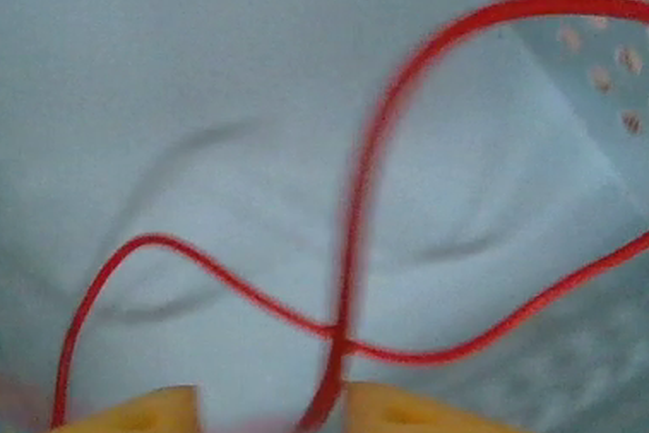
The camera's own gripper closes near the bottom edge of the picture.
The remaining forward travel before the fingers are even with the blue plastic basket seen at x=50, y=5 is 15.8 centimetres.
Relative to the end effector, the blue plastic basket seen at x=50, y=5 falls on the left.
